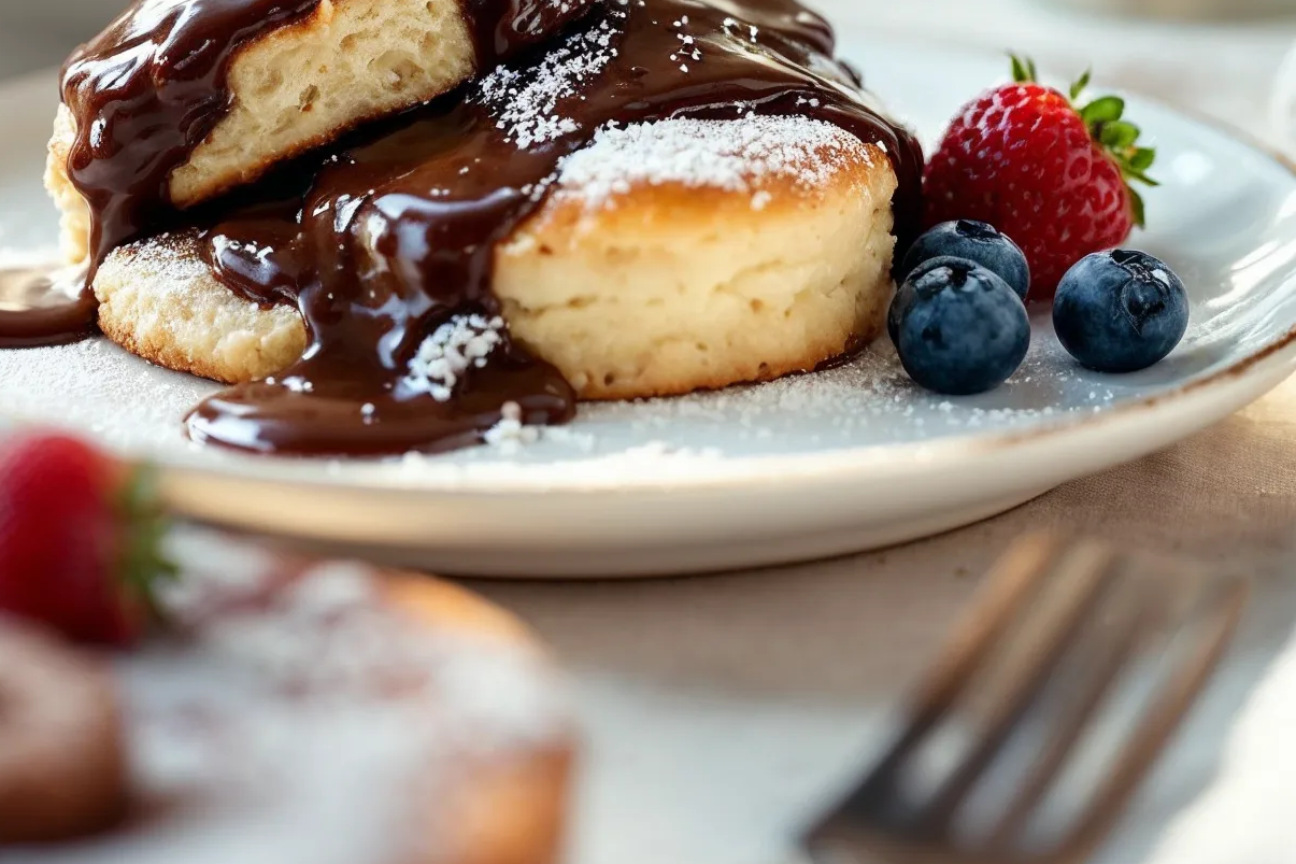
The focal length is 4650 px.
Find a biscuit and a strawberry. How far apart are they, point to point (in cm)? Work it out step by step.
Biscuit: pixel (610, 266), depth ≈ 54.7 cm
Strawberry: pixel (1041, 171), depth ≈ 58.5 cm
Gap across the image ≈ 5.7 cm
Depth gap = 58.5 − 54.7 = 3.8 cm
Straight-line distance = √(gap across the image² + depth gap²) = √(5.7² + 3.8²) = 6.9 cm
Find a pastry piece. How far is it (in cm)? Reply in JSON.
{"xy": [549, 228], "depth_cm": 54.6}
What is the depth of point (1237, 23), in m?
0.784
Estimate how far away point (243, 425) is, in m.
0.534
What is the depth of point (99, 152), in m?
0.579
